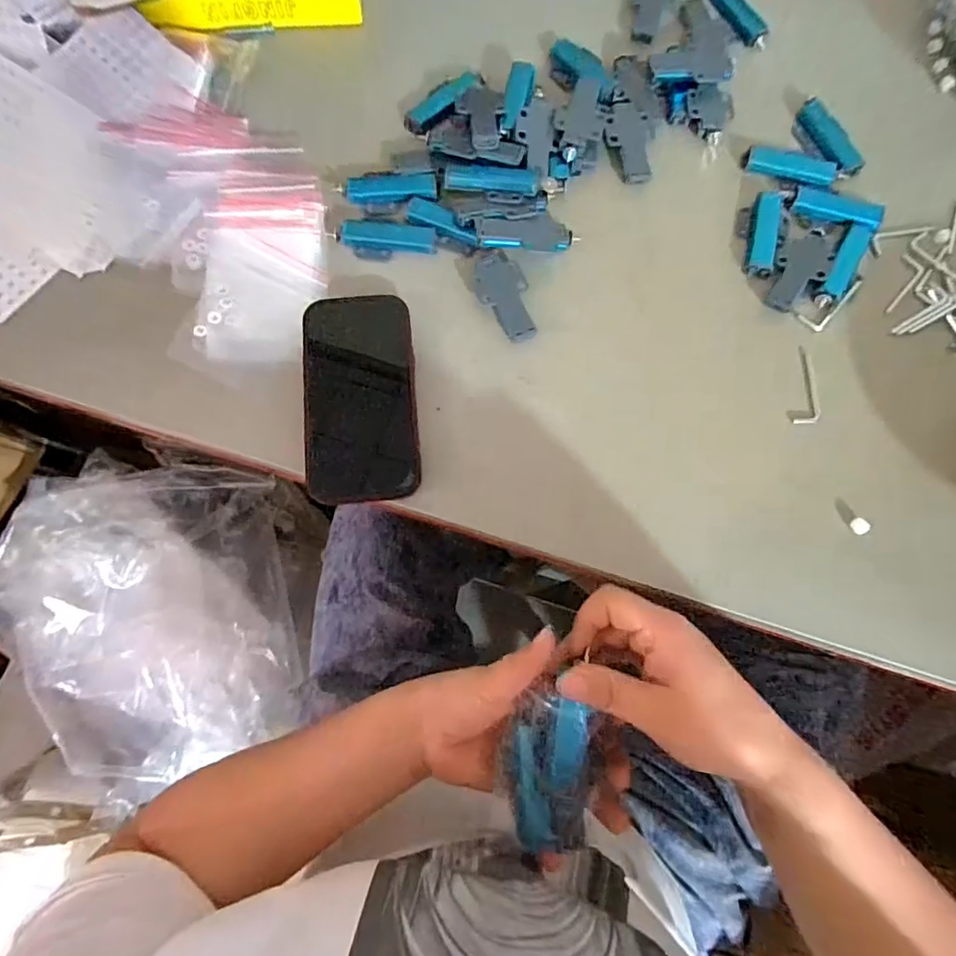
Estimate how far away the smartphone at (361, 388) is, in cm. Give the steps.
Opposite edges: (351, 297), (365, 502)
Actual size parallel to the image plane: about 15.5 cm
Size in pixels = sqrt((365 - 351)^2 + (502 - 297)^2) = 205 px
Focal length: about 530 px
Distance from the camera = focal length * actual size / size in pixels = 530 * 15.5 / 205 = 40.1 cm
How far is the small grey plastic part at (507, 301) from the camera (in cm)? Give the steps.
Opposite edges: (491, 250), (513, 342)
Actual size parallel to the image plane: about 7.6 cm
Size in pixels = sqrt((513 - 491)^2 + (342 - 250)^2) = 95 px
Distance from the camera = focal length * actual size / size in pixels = 530 * 7.6 / 95 = 42.4 cm
